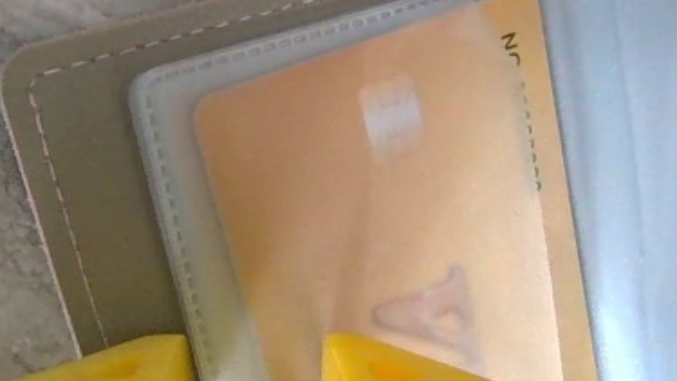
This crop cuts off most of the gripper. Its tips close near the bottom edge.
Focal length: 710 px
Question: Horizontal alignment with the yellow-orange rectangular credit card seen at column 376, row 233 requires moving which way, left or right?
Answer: Right.

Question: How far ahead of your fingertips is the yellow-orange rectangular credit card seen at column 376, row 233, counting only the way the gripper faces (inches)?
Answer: 0.5 in.

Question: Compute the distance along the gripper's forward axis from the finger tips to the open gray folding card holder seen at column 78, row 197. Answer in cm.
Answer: 0.6 cm.

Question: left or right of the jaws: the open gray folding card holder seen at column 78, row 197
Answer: Left.

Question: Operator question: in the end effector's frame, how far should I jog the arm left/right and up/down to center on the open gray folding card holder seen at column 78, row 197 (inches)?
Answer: Left by 0.8 in, up by 0.9 in.

